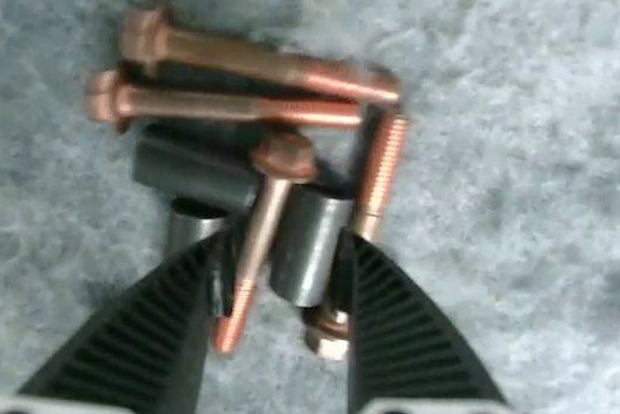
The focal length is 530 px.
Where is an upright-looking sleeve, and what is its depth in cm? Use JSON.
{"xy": [309, 247], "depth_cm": 14.8}
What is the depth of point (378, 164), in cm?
14.8
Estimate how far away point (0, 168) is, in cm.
16.3
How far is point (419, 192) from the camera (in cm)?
15.5
